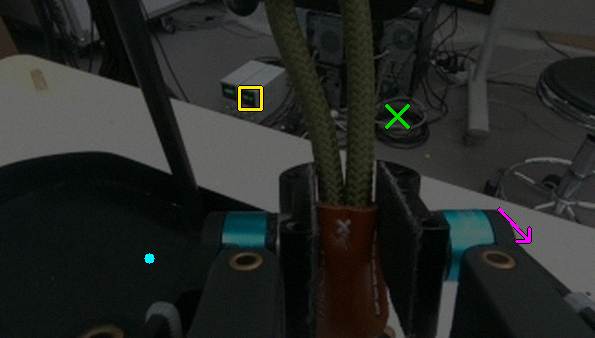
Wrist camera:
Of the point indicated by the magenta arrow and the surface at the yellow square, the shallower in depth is the point indicated by the magenta arrow.
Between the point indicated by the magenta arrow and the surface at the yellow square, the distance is 121.0 cm.
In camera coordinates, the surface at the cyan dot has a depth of 25.4 cm.
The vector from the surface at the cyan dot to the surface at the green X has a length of 139.7 cm.
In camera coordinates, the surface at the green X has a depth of 154.0 cm.
